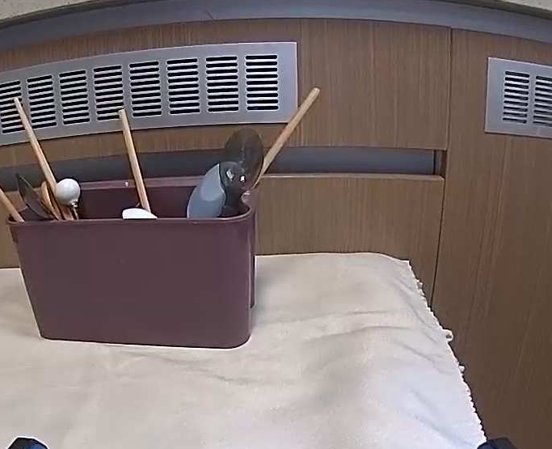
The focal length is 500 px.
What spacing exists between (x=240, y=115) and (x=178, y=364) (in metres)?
0.25

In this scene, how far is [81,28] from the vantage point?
440 mm

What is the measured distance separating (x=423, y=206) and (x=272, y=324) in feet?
0.70

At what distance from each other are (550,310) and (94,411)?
51.9 cm

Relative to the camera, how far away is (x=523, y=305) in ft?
1.76

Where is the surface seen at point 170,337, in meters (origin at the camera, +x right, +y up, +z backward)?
(-0.079, -0.083, -0.356)

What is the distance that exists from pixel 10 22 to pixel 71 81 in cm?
9.4

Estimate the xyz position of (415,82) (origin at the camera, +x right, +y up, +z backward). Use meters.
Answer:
(0.135, 0.141, -0.462)

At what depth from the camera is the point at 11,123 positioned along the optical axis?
0.47 m

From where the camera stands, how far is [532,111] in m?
0.47

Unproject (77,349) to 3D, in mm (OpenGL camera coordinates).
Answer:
(-155, -94, -357)

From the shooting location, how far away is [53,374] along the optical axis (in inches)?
12.87

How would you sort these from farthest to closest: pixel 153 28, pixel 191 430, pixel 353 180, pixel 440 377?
pixel 353 180, pixel 153 28, pixel 440 377, pixel 191 430

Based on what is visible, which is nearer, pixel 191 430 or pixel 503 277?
pixel 191 430

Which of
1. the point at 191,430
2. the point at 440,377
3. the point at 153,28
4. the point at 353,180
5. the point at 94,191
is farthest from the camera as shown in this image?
the point at 353,180

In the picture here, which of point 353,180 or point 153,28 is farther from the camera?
point 353,180

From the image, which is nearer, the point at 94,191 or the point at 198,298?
the point at 198,298

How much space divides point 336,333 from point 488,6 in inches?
13.72

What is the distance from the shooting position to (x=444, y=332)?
1.214ft

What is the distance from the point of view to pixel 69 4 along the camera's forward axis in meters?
0.41

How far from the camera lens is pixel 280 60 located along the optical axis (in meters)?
0.46

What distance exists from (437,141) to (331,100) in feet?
0.37

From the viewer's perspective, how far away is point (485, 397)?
1.904ft
